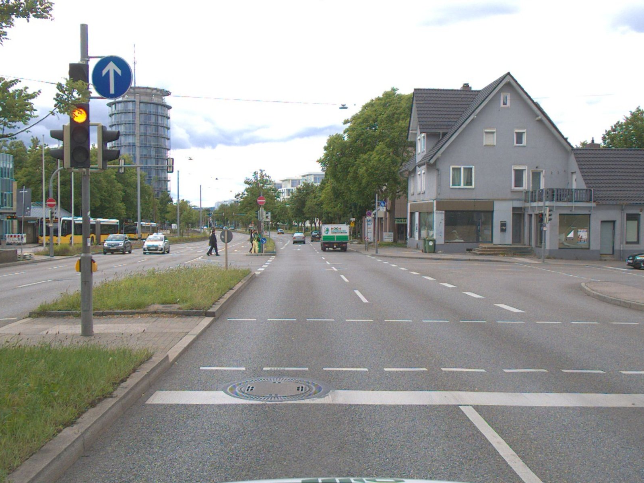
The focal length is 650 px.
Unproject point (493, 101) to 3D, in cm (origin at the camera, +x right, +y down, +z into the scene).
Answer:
(1199, -932, 4548)

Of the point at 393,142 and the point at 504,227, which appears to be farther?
the point at 393,142

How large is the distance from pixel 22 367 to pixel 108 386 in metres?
0.92

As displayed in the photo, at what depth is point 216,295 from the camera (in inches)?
516

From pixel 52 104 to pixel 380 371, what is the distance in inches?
171

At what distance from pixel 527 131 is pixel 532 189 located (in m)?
3.89

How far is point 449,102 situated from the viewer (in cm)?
4998

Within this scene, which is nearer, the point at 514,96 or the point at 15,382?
the point at 15,382

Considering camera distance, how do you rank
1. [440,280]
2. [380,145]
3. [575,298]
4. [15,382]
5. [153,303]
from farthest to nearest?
[380,145] > [440,280] > [575,298] > [153,303] > [15,382]

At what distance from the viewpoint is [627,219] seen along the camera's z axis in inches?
1652

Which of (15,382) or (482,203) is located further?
(482,203)

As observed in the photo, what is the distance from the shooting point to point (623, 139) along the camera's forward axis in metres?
53.2

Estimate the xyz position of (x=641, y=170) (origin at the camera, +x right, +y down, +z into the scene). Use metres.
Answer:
(21.57, -4.57, 43.89)

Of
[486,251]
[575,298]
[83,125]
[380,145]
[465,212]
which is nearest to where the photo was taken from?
[83,125]

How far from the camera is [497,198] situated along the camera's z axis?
150ft

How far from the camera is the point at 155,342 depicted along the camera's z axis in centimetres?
876

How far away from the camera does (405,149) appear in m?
64.4

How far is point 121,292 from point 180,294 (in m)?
1.15

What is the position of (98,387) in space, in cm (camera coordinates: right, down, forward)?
(-186, 115, 540)

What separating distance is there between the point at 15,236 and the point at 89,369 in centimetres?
6619

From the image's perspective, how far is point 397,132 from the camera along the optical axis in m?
61.1

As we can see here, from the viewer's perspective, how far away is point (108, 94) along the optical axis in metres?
9.18

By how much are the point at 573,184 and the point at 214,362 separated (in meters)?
42.6
